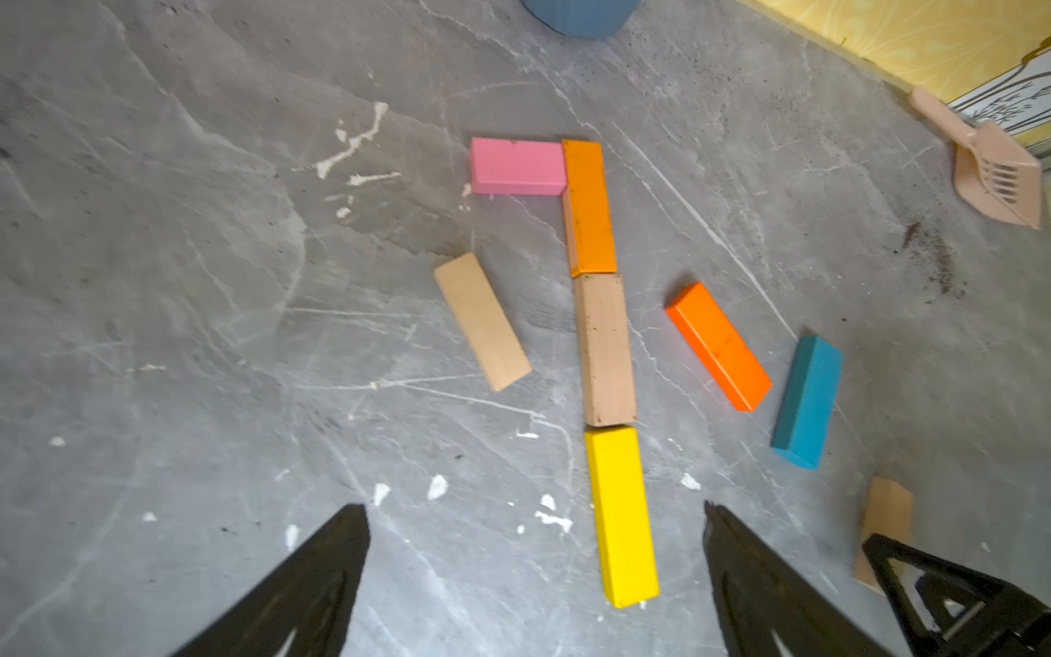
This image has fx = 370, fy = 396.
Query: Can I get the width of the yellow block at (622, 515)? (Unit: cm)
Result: Approx. 3.3 centimetres
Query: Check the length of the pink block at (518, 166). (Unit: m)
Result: Approx. 0.062 metres
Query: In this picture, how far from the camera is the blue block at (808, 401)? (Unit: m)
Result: Approx. 0.270 metres
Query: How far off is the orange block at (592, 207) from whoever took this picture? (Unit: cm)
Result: Approx. 24.4 centimetres
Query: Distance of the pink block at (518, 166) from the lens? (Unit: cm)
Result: Approx. 23.3 centimetres
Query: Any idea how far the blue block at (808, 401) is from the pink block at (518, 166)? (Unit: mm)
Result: Approx. 261 millimetres
